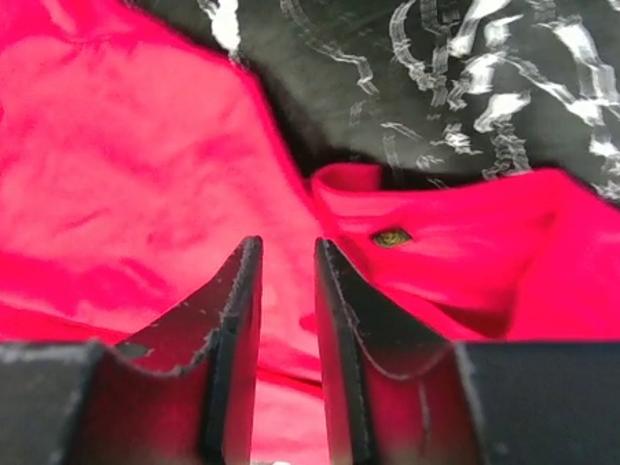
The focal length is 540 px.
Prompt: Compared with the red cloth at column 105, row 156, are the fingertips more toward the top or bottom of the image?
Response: bottom

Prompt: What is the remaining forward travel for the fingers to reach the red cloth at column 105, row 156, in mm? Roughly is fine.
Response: 120 mm

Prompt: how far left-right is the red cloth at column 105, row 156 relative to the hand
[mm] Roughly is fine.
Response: left: 101 mm

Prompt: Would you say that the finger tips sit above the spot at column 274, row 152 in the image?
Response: no

